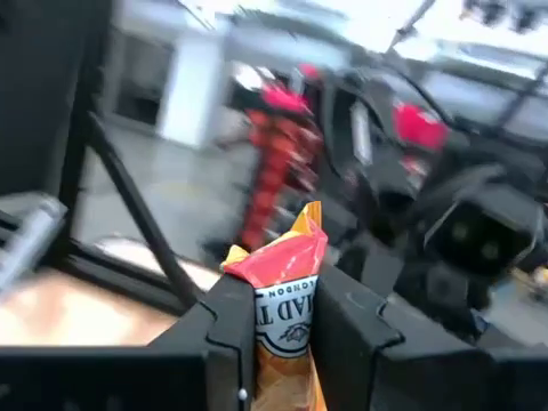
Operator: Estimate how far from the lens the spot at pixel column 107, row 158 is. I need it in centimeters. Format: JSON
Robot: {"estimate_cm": 49.4}
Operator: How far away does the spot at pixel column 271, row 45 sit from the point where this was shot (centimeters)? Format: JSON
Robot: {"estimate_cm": 395.8}
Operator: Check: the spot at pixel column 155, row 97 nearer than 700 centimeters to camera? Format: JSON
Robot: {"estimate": true}
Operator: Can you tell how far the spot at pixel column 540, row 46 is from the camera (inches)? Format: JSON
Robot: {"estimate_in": 116.7}
